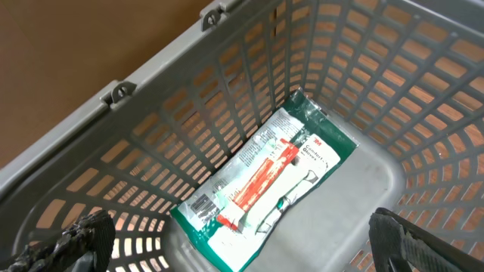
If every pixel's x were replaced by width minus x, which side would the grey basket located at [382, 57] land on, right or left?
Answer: left
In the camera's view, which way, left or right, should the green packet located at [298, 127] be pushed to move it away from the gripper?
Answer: right
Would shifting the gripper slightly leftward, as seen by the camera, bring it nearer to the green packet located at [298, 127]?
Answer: no
